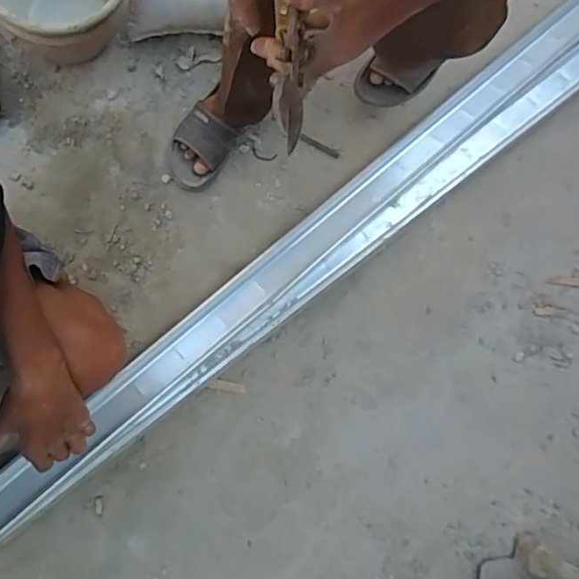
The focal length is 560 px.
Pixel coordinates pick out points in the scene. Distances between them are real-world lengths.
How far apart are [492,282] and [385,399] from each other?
30.9 centimetres

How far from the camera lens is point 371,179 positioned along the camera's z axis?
109.5 cm

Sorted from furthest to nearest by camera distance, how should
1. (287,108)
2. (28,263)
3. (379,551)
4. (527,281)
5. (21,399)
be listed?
(527,281) → (379,551) → (28,263) → (21,399) → (287,108)

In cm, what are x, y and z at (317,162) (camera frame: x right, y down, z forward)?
(4.7, -25.6, 111.0)

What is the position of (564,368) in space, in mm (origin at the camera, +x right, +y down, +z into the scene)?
(490, 132, 1186)

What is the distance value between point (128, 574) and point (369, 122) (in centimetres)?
93.0

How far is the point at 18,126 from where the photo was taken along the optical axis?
963 mm

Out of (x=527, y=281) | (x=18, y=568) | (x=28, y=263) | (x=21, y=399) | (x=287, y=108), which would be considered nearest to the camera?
(x=287, y=108)

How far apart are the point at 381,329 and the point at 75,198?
62.6 cm

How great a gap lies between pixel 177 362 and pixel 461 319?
1.815 feet

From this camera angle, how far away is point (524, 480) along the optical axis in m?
1.14

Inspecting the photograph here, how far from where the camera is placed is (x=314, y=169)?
1.11 m

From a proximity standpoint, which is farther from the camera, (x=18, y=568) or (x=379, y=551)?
(x=379, y=551)

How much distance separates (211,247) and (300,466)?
41.3 centimetres

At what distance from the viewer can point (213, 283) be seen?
103.8 cm

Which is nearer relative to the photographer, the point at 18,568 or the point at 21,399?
the point at 21,399

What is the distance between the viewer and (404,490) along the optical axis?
108.2cm

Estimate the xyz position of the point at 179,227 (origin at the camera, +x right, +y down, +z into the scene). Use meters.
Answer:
(-0.210, -0.119, 1.019)

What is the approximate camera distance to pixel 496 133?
3.825 feet

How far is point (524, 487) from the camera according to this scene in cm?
113.6

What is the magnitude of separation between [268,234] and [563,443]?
0.64 m

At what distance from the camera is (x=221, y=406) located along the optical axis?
101.7 cm
